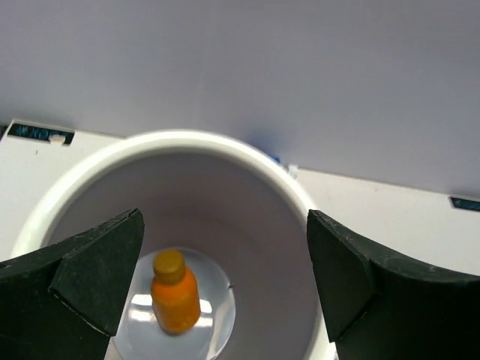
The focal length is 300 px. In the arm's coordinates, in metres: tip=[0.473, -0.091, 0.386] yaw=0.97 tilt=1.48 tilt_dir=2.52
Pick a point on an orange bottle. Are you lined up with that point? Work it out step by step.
Orange bottle: pixel (174, 284)
Going straight down, the gripper lands at: (175, 313)
Offset right in the image ≈ -0.008 m
Offset up in the image ≈ 0.025 m
Image right, in the arm's axes = (cos(yaw), sin(yaw)) = (cos(0.97), sin(0.97)) = (0.565, 0.825)
Image up, in the arm's axes = (-sin(yaw), cos(yaw)) = (-0.825, 0.565)
Move = offset right · image right + offset up · image up = -0.008 · (0.565, 0.825) + 0.025 · (-0.825, 0.565) = (-0.025, 0.008) m
New position = tip + move = (0.473, -0.091) + (-0.025, 0.008) = (0.448, -0.083) m
Distance to move = √((-0.025)² + 0.008²) = 0.026 m
Lined up (within 0.02 m)? 0.026 ≥ 0.02, so no
